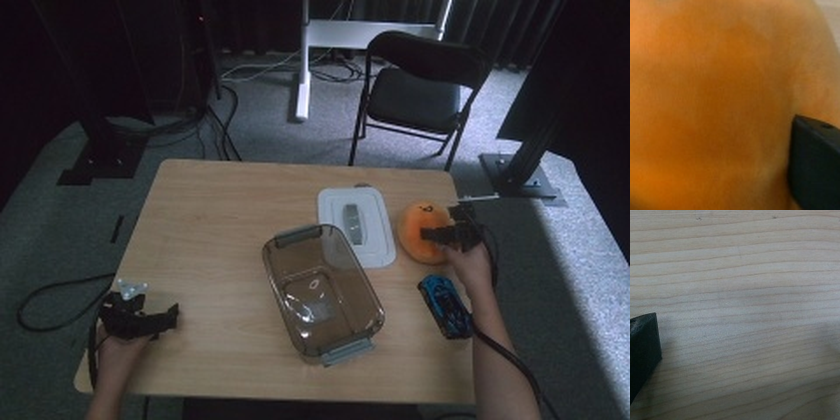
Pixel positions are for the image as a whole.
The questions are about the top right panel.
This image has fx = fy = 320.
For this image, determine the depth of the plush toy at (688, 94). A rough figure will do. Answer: I'd say 3 in.
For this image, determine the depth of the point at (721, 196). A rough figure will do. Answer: I'd say 3 in.
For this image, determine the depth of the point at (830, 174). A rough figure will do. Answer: I'd say 3 in.
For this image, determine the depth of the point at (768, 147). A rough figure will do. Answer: I'd say 4 in.
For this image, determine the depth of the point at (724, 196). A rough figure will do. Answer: I'd say 3 in.
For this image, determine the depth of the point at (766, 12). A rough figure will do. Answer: I'd say 4 in.
